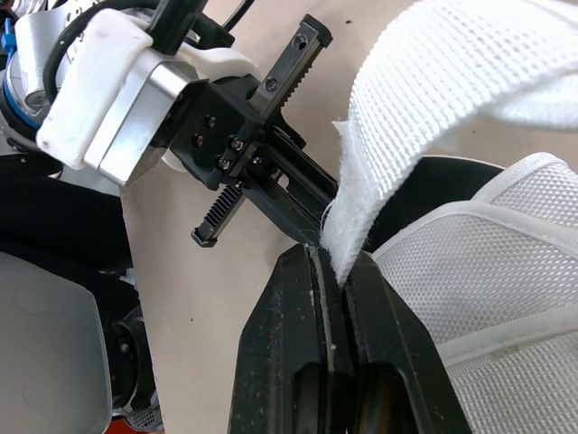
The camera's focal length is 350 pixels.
Pick the nearer of point [515, 406] and the white strap at [424, 108].
The white strap at [424, 108]
please estimate depth for point [471, 219]
No need to be exact.
118 millimetres
Estimate how far from the lens point [139, 134] is. No need to be exact.
107 millimetres
the depth at point [316, 320]? No need to be exact.
62 millimetres
